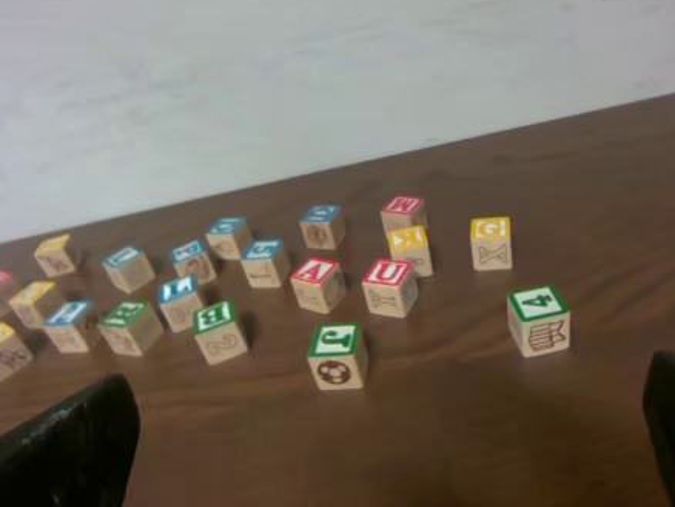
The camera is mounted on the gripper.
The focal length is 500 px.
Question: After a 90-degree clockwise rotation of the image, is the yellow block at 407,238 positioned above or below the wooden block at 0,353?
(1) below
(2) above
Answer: (1)

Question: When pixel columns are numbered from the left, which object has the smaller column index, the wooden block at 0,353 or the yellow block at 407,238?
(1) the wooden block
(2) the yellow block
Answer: (1)

